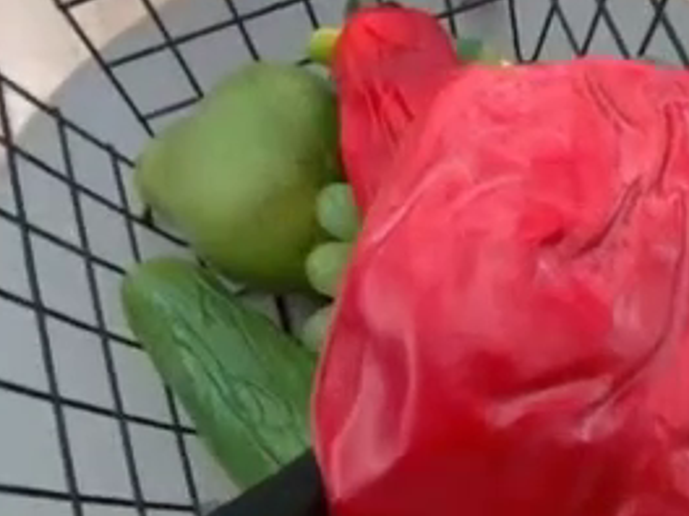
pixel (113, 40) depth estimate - 410 millimeters
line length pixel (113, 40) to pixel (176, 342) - 192 millimeters
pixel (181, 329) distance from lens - 270 millimeters
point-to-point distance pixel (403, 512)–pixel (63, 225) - 323 millimeters
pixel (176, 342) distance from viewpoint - 270 millimeters
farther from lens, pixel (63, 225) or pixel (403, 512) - Pixel (63, 225)
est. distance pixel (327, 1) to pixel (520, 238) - 333 millimeters
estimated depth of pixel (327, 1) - 390 millimeters
